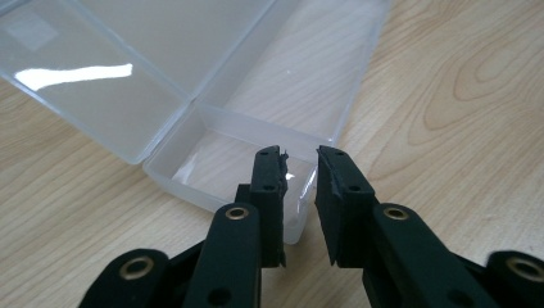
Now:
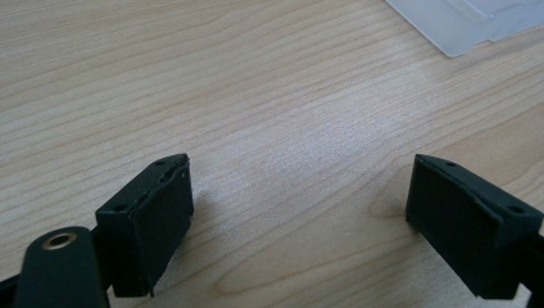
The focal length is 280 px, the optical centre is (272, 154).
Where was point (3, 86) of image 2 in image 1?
out of view
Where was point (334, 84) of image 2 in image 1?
[102, 238]
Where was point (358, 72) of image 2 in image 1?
[130, 215]
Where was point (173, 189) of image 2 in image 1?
on the gripper
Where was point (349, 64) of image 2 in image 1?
[123, 207]
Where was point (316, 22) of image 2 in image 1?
[97, 160]
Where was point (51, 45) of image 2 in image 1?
out of view
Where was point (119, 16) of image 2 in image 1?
out of view
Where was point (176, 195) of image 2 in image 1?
on the gripper
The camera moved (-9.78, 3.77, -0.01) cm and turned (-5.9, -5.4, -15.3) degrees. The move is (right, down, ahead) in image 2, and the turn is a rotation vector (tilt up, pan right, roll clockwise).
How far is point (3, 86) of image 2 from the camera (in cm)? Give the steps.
Match in image 1: out of view, so can't triangulate
Estimated depth ≈ 13.1 cm
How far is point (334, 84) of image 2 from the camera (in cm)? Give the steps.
Match in image 1: (102, 238)
Lens distortion: small
With the camera's turn undone = (102, 238) rotated by (5.9, 5.4, 15.3) degrees = (127, 163)
Parallax in x = 127 - 334 = -207 px
Pixels from centre = 127 - 272 = -145 px
Depth = (focal length × move right - pixels from centre × move ahead) / parallax = (280 × (-9.78) - (-145) × (-0.01)) / (-207) = (-2738.4 - 1.45) / (-207) = -2739.85 / (-207) = 13.2 cm
